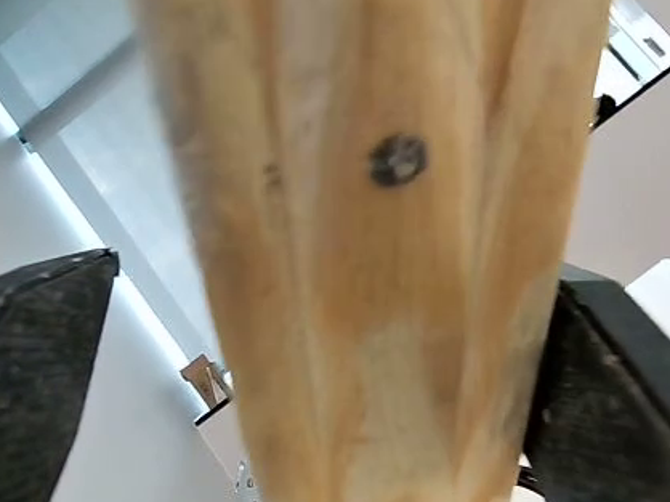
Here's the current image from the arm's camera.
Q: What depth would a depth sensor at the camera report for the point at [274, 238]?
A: 2.4 in
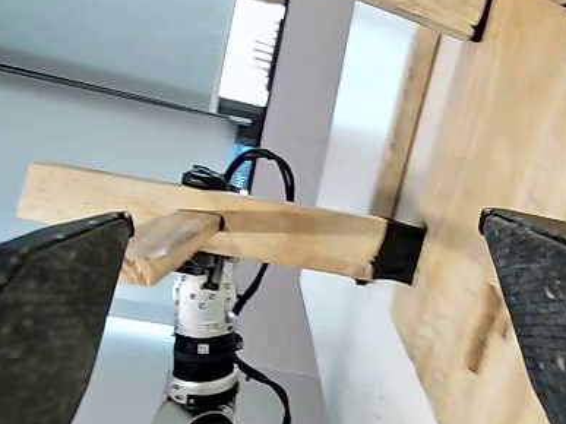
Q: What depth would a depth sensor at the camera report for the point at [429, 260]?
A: 10.0 in
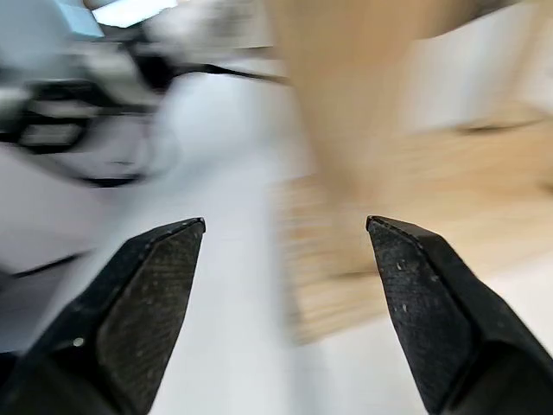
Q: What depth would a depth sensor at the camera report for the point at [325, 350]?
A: 6.4 in
